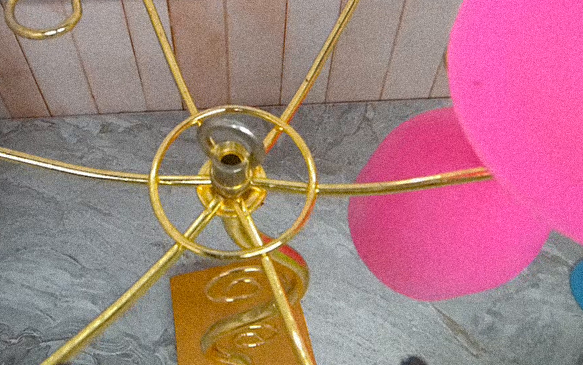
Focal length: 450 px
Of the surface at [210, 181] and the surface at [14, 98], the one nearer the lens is the surface at [210, 181].
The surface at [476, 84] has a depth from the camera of 107 mm.
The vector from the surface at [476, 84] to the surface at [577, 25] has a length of 30 mm.
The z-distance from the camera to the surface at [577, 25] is 113 mm.
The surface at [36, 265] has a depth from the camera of 461 mm.
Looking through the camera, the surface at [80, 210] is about 499 mm away.
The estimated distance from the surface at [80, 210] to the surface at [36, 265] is 71 mm.
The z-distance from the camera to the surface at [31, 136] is 548 mm.
